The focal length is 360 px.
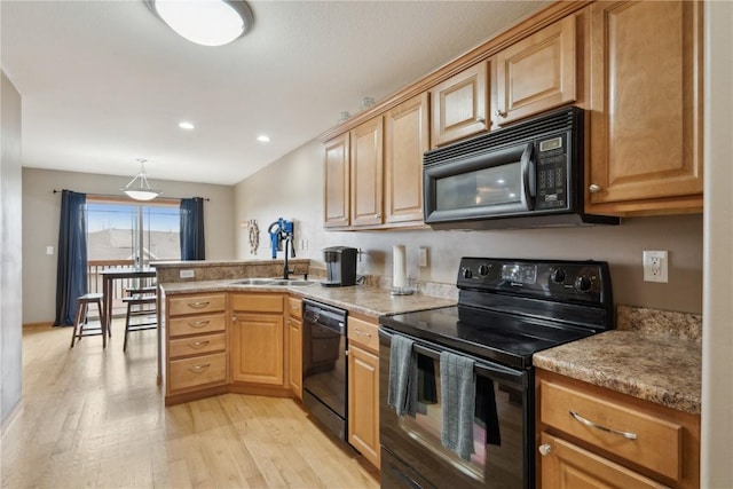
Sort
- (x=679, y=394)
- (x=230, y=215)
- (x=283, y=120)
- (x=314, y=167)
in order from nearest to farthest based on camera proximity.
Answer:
(x=679, y=394), (x=283, y=120), (x=314, y=167), (x=230, y=215)

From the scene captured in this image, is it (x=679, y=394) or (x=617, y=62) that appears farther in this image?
(x=617, y=62)

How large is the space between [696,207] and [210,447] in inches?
104

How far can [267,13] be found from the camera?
5.92 feet

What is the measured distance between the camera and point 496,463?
4.00 feet

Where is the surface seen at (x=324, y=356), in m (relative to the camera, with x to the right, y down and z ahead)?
(-0.27, 0.73, 2.32)

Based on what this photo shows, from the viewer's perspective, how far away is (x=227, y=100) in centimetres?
290

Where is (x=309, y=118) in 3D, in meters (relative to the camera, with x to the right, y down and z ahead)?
(-0.53, -1.17, 3.34)

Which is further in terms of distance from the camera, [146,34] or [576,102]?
[146,34]

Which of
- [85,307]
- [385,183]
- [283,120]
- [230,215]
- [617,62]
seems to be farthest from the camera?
[230,215]

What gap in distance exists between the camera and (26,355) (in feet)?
13.0

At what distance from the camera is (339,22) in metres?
1.88

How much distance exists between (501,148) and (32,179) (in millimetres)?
6845

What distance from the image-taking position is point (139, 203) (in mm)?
6285

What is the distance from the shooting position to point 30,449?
7.03 feet

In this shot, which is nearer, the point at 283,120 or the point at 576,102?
the point at 576,102

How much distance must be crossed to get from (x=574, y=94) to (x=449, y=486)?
1.57 m

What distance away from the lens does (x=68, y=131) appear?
3.68m

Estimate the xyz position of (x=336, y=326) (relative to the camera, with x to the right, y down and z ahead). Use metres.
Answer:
(-0.18, 0.50, 2.17)

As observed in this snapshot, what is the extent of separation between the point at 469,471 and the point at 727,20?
142cm

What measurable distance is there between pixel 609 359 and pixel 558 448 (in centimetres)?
31

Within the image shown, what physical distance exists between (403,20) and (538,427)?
1.92 metres

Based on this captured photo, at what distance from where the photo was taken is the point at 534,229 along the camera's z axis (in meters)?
1.84
